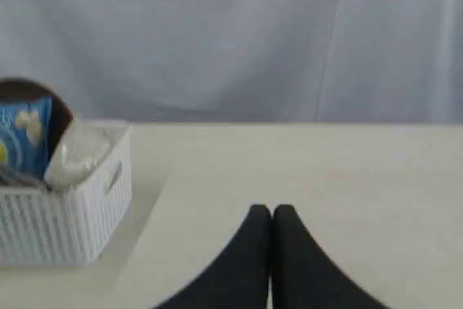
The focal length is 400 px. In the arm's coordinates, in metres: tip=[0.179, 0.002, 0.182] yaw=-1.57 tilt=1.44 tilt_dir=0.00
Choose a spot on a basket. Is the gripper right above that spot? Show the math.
Basket: pixel (61, 210)
Where the gripper would land: below the picture
Gap right in the picture ≈ -0.182 m
Gap up in the picture ≈ 0.203 m
Picture right, in the arm's axes = (cos(yaw), sin(yaw)) = (cos(-1.57), sin(-1.57)) = (0.001, -1.000)
Picture up, in the arm's axes = (-sin(yaw), cos(yaw)) = (1.000, 0.001)
Move = gap right × picture right + gap up × picture up = -0.182 × (0.001, -1.000) + 0.203 × (1.000, 0.001) = (0.203, 0.182) m
Target = tip + move = (0.179, 0.002) + (0.203, 0.182) = (0.382, 0.184) m
Distance to move = √(0.203² + 0.182²) = 0.273 m
Lined up (within 0.02 m)? 0.273 ≥ 0.02, so no
